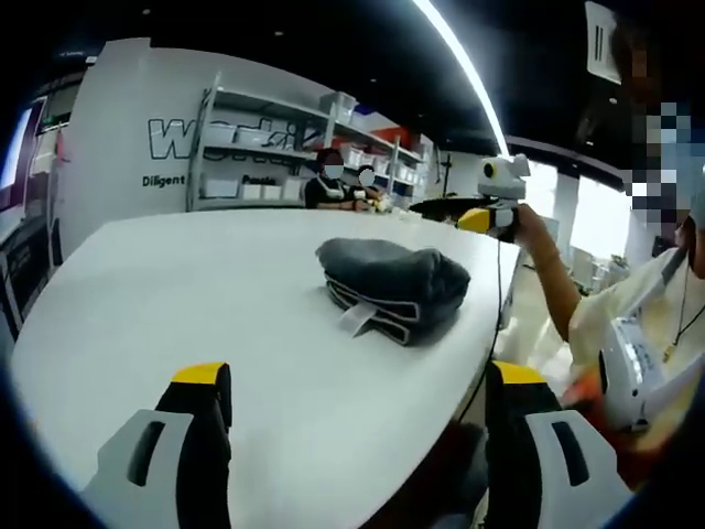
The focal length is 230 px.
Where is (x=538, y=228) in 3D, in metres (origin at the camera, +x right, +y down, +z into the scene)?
(0.302, -0.059, 0.299)

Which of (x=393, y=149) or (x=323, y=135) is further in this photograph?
(x=393, y=149)

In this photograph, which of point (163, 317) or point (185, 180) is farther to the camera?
point (185, 180)

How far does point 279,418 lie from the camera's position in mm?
135

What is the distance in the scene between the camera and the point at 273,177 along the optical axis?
2.855 metres

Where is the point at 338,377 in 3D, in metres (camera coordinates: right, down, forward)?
(-0.016, 0.100, 0.189)

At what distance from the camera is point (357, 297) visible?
288 mm

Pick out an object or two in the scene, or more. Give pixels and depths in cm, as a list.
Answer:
- dark grey towel (392,285): 25.7 cm
- white table (164,288): 25.8 cm

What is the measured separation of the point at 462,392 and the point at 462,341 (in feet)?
0.318

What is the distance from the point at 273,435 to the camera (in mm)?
119

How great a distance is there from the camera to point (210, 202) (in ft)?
6.342

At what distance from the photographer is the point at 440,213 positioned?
0.345m

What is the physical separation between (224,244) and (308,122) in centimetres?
299.8

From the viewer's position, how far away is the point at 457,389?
18.4cm

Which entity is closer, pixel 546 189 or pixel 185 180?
pixel 185 180

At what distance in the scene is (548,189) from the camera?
13.333 feet

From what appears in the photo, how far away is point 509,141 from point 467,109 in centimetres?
162.5

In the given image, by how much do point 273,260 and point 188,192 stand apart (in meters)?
2.439
